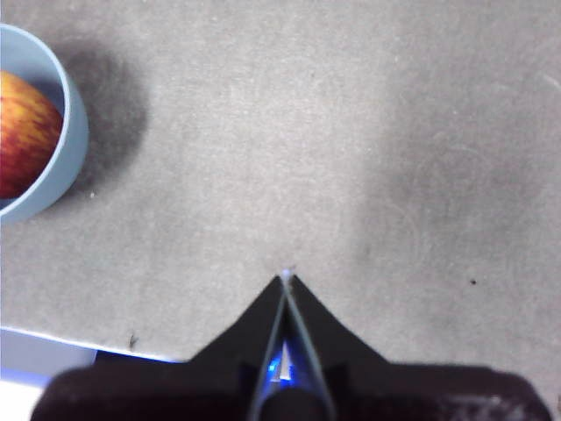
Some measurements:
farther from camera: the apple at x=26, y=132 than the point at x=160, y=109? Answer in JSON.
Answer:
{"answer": false}
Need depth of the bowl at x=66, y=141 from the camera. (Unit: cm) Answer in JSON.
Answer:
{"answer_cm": 21.3}
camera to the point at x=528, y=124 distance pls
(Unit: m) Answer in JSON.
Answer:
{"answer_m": 0.252}
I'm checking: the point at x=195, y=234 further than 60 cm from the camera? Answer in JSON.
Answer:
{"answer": false}
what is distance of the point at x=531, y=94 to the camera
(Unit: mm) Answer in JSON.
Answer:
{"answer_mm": 256}
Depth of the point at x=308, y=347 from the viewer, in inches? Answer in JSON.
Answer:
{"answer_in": 3.4}
